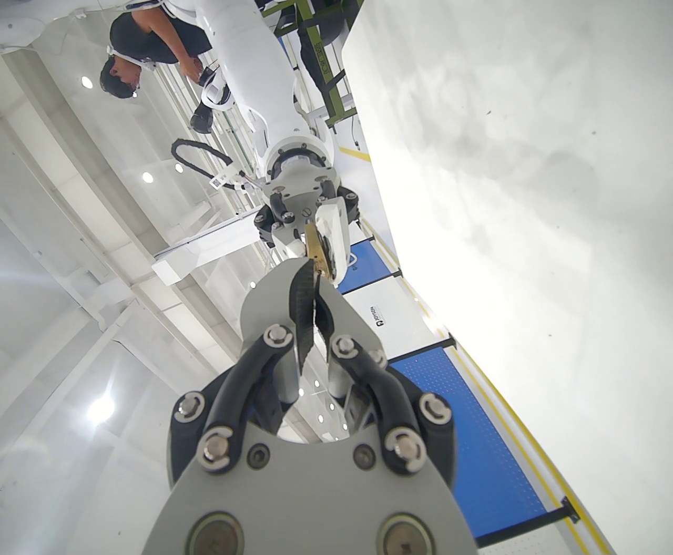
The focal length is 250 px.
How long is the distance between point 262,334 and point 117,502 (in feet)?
12.98

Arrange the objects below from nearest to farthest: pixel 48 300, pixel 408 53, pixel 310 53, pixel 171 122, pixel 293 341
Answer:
pixel 293 341 < pixel 408 53 < pixel 310 53 < pixel 48 300 < pixel 171 122

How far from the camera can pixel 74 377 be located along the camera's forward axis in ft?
8.07

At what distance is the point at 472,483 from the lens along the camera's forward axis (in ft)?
5.14

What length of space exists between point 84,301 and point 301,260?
13.141 feet

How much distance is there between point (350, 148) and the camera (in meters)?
3.69

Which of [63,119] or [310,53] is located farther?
[63,119]

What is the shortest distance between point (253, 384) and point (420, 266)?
22.16 inches

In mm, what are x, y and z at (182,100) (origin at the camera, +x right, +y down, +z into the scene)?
(-2501, -3329, 4441)

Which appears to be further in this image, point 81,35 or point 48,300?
point 81,35

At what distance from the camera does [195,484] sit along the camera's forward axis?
0.05m

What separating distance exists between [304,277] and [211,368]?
5.09 m

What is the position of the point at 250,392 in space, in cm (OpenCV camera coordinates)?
(-2.0, 3.3, 7.3)

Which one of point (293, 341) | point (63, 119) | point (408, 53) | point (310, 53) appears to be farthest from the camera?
point (63, 119)

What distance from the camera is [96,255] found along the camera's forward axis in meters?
3.28

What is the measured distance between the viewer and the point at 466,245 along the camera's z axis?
33.6cm

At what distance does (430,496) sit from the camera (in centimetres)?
5.0

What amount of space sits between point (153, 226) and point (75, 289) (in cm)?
162.1

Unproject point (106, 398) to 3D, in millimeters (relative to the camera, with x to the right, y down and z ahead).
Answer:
(-2407, 1337, 2707)

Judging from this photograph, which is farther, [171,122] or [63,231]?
[171,122]

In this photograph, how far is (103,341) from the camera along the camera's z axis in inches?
113.16

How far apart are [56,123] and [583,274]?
16.943 ft

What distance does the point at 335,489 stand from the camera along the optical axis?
5.2cm
